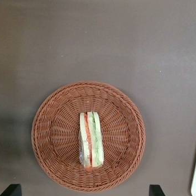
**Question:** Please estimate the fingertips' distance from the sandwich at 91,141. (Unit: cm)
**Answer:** 35.3 cm

